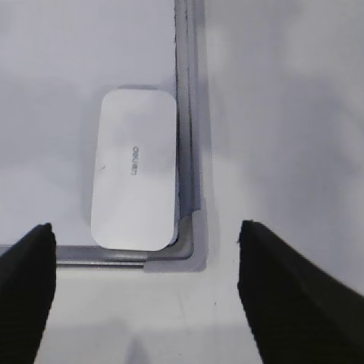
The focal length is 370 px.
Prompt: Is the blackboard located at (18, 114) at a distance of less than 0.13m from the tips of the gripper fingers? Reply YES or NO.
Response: NO.

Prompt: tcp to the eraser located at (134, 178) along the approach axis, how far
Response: 14.9cm.

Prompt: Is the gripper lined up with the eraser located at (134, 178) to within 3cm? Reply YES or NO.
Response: NO.

